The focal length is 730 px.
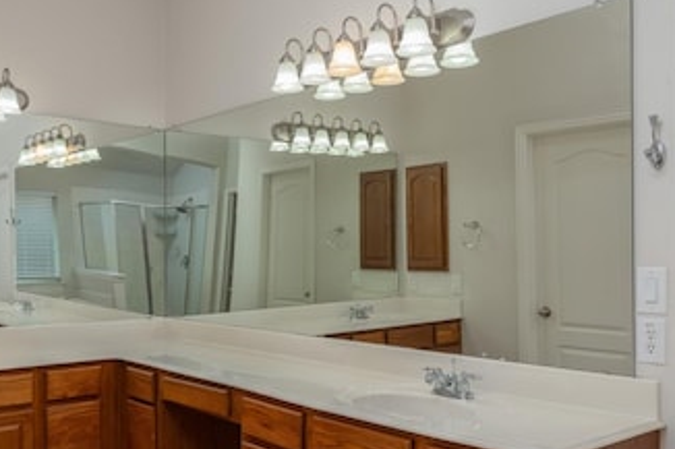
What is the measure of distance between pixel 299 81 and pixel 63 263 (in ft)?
4.96

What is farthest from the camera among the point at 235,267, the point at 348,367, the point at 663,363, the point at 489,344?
the point at 235,267

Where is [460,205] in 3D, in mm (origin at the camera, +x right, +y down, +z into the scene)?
(414, -60, 2521)

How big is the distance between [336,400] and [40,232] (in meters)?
1.96

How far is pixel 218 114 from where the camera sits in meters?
3.62

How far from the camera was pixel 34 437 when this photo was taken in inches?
117

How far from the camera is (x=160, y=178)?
3923 mm

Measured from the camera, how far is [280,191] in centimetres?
327

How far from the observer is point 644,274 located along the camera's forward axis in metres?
2.05

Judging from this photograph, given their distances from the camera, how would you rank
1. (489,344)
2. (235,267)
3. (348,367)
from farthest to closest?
(235,267) → (348,367) → (489,344)

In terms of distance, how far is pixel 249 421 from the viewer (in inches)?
96.9

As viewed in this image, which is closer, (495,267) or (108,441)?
(495,267)

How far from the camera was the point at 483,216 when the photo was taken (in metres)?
2.45

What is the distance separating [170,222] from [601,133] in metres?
2.37

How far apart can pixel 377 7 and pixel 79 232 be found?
188 cm

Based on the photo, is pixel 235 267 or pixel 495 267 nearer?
pixel 495 267

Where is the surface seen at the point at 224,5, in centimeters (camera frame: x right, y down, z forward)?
(-57, -109, 364)

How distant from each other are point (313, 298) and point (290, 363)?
0.95ft

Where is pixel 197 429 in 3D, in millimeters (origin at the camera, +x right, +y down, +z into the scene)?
(-610, 894, 3095)

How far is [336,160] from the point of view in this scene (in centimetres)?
298

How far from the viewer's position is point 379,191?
2.80 m

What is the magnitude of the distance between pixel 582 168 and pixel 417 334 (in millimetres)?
818

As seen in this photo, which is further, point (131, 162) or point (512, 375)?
point (131, 162)
